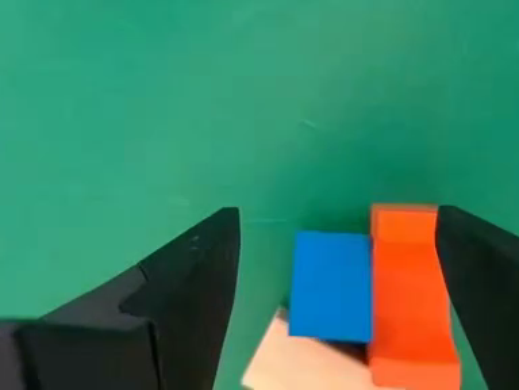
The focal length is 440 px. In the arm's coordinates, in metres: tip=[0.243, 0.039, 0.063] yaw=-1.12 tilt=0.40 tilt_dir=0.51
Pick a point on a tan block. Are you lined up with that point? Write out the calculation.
Tan block: at (298, 362)
Going straight down, the gripper lands at: (331, 206)
Gap right in the image ≈ -0.013 m
Gap up in the image ≈ -0.057 m
Image right, in the arm's axes = (cos(yaw), sin(yaw)) = (cos(-1.12), sin(-1.12)) = (0.436, -0.900)
Image up, in the arm's axes = (-sin(yaw), cos(yaw)) = (0.900, 0.436)
Move = gap right × image right + gap up × image up = -0.013 × (0.436, -0.900) + (-0.057) × (0.900, 0.436) = (-0.057, -0.013) m
Target = tip + move = (0.243, 0.039) + (-0.057, -0.013) = (0.186, 0.026) m
Length of the move = √((-0.057)² + (-0.013)²) = 0.058 m
Lined up (within 0.02 m)? 0.058 ≥ 0.02, so no
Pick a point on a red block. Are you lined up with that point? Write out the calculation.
Red block: at (414, 295)
Going straight down, the gripper lands at: (331, 206)
Gap right in the image ≈ 0.030 m
Gap up in the image ≈ -0.032 m
Image right, in the arm's axes = (cos(yaw), sin(yaw)) = (cos(-1.12), sin(-1.12)) = (0.436, -0.900)
Image up, in the arm's axes = (-sin(yaw), cos(yaw)) = (0.900, 0.436)
Move = gap right × image right + gap up × image up = 0.030 × (0.436, -0.900) + (-0.032) × (0.900, 0.436) = (-0.016, -0.041) m
Target = tip + move = (0.243, 0.039) + (-0.016, -0.041) = (0.227, -0.002) m
Length of the move = √((-0.016)² + (-0.041)²) = 0.044 m
Lined up (within 0.02 m)? 0.044 ≥ 0.02, so no
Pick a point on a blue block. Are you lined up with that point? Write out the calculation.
Blue block: at (330, 286)
Going straight down, the gripper lands at: (331, 206)
Gap right in the image ≈ -0.001 m
Gap up in the image ≈ -0.027 m
Image right, in the arm's axes = (cos(yaw), sin(yaw)) = (cos(-1.12), sin(-1.12)) = (0.436, -0.900)
Image up, in the arm's axes = (-sin(yaw), cos(yaw)) = (0.900, 0.436)
Move = gap right × image right + gap up × image up = -0.001 × (0.436, -0.900) + (-0.027) × (0.900, 0.436) = (-0.025, -0.011) m
Target = tip + move = (0.243, 0.039) + (-0.025, -0.011) = (0.218, 0.028) m
Length of the move = √((-0.025)² + (-0.011)²) = 0.027 m
Lined up (within 0.02 m)? 0.027 ≥ 0.02, so no
